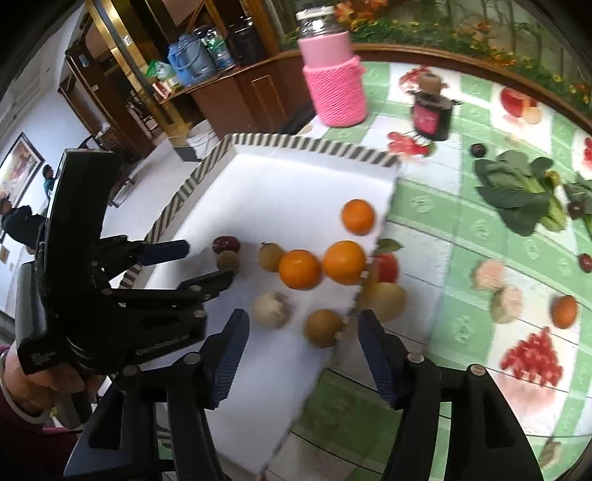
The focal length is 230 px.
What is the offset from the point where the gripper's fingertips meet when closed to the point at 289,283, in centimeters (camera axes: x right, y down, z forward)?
(-1.1, -1.4, 4.5)

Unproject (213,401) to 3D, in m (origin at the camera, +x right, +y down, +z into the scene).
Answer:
(-0.031, 0.051, 0.063)

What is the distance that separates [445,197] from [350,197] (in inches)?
4.01

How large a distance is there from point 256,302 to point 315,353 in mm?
59

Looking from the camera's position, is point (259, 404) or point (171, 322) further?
point (259, 404)

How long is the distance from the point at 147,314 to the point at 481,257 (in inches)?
10.00

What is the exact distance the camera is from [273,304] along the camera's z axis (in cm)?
16.4

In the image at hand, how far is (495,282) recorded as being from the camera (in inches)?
5.18

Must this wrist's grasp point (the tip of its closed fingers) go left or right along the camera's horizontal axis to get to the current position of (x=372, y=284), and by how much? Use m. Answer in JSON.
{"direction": "right", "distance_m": 0.056}

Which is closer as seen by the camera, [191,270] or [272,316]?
[272,316]

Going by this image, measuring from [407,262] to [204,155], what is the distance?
1.825 m

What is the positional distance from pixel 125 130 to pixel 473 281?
3759 mm

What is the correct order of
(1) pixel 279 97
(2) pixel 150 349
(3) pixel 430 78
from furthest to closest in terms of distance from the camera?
(1) pixel 279 97
(3) pixel 430 78
(2) pixel 150 349

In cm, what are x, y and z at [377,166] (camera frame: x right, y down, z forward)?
(7.7, -9.0, 21.0)

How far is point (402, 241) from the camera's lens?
18.9cm

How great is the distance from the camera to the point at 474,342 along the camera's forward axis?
13.1 centimetres

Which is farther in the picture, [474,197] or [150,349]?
[474,197]

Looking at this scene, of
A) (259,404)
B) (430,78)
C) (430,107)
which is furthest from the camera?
(430,107)

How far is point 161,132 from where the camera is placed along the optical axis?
9.886 feet

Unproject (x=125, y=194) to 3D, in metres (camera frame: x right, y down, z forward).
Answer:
(-2.278, -0.780, 2.208)

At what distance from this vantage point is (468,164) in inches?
8.25

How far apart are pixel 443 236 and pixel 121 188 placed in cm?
357.3

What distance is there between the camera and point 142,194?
1.977m

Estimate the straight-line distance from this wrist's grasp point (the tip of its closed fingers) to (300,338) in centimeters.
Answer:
4.8

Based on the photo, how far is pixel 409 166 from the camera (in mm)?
229

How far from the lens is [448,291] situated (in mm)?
157

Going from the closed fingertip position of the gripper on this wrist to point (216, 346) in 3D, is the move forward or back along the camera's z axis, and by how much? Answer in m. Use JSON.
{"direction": "back", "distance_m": 0.047}
